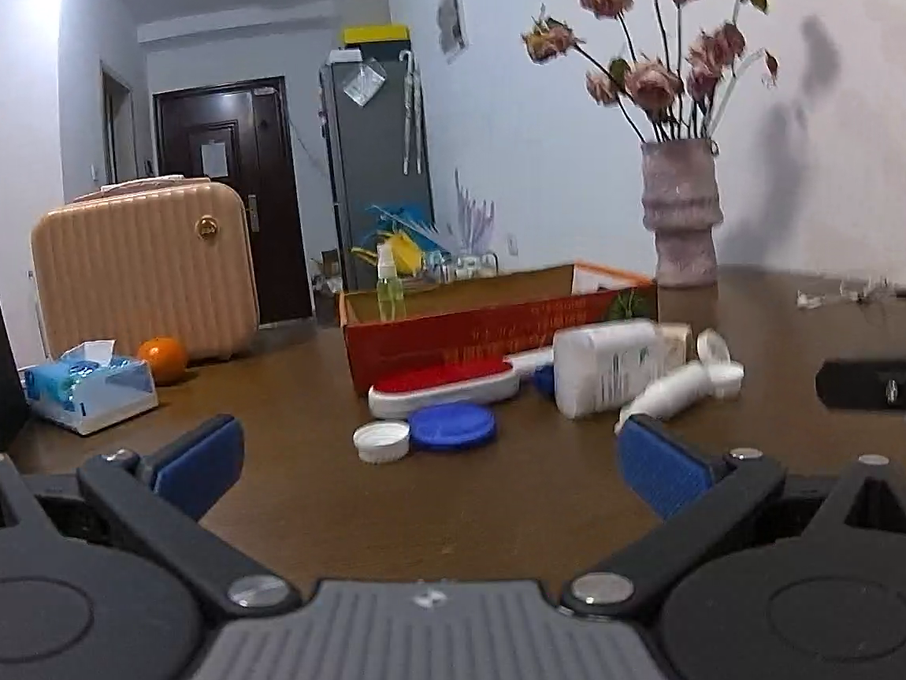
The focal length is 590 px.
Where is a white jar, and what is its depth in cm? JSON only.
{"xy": [606, 367], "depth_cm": 43.1}
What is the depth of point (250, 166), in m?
4.890
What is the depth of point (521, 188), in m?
2.156
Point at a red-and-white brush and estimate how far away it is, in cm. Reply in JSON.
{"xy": [443, 387], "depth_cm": 48.0}
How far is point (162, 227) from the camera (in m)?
0.706
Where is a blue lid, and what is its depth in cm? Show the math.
Position in the image: (452, 425)
Edge pixels: (409, 428), (496, 428)
Span in pixels = 496 - 409 = 87 px
Physical span: about 6.4 cm
Distance from the camera = focal length * physical span / span in pixels = 590 * 6.4 / 87 = 43.4 cm
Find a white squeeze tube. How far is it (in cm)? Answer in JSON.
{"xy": [672, 391], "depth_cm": 40.7}
